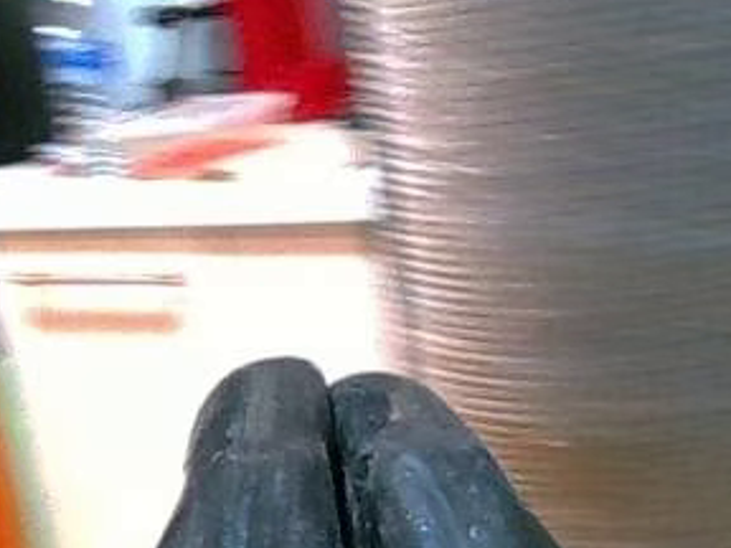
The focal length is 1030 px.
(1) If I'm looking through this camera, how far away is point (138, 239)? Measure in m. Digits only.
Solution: 0.903
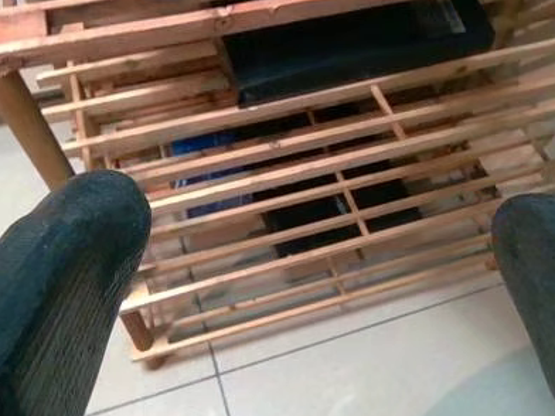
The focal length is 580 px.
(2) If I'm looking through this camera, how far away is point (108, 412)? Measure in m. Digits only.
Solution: 0.778
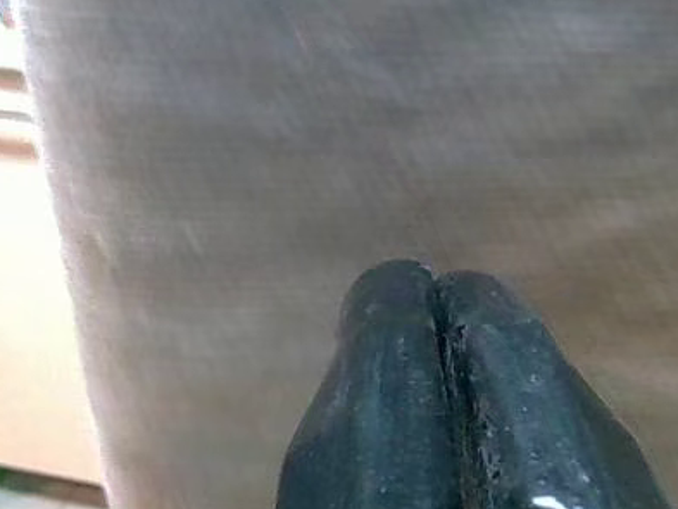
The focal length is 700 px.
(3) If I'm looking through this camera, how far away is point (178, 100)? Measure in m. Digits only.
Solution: 0.122
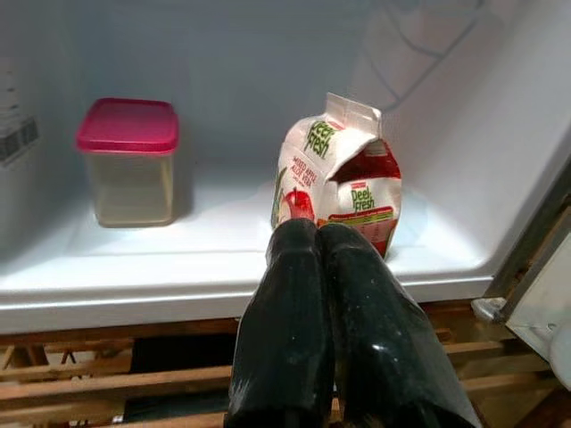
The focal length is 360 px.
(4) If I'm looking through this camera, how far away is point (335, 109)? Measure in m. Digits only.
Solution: 0.237
